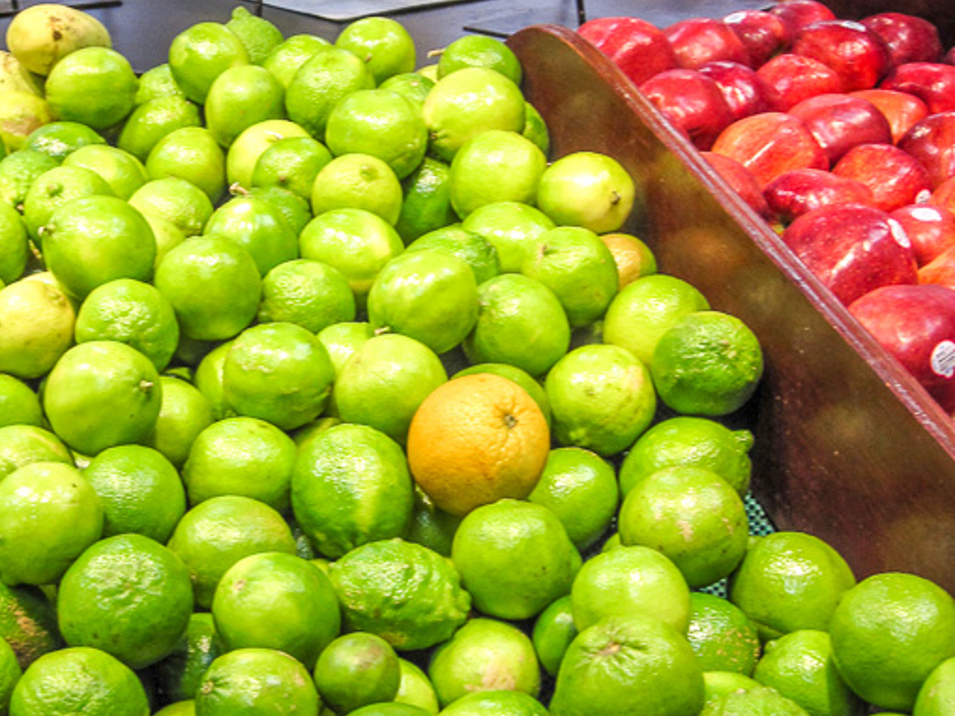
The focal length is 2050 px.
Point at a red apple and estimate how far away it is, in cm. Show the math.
Pixel: (852, 250)
Opposite edges: (785, 231), (916, 268)
Span in the image = sqrt((916 - 785)**2 + (268 - 231)**2) = 136 px
Real span ~ 7.2 cm
Depth = focal length * real span / span in the image = 2050 * 7.2 / 136 = 108.5 cm
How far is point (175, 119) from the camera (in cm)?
117.7
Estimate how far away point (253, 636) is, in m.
0.909
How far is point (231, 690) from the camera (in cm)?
89.1
